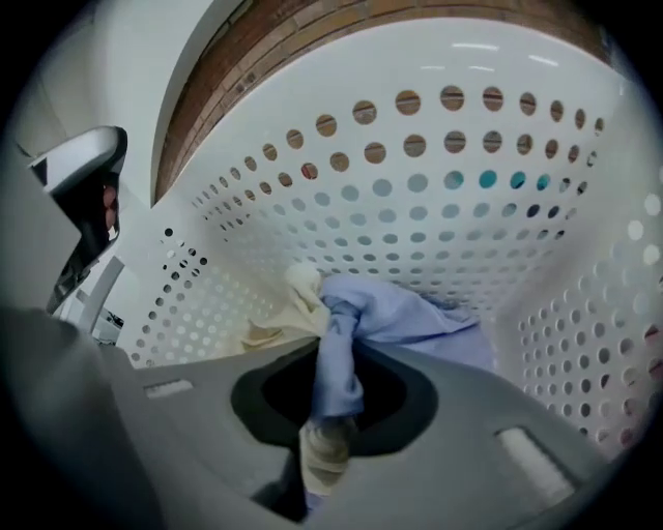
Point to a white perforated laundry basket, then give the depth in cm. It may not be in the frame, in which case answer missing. (435, 187), 7.1 centimeters
